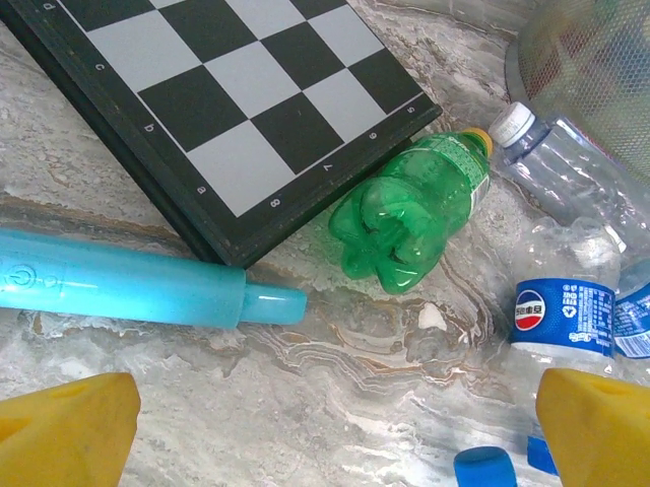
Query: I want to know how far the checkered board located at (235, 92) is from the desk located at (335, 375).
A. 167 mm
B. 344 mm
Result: A. 167 mm
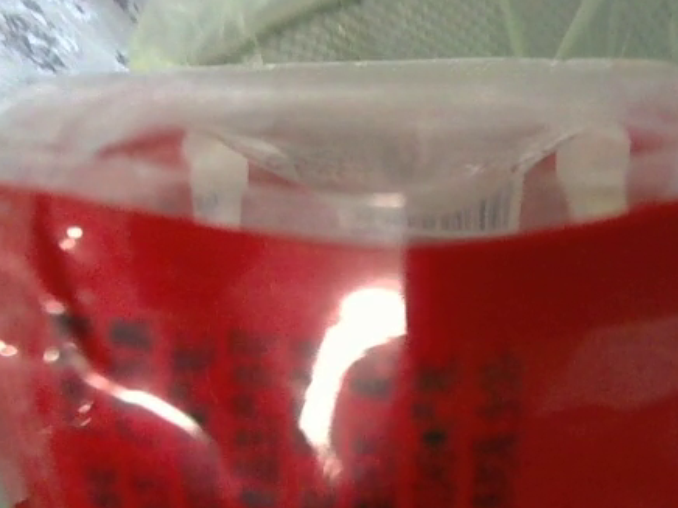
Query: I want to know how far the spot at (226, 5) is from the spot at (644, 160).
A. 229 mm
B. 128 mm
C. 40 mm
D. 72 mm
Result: B. 128 mm
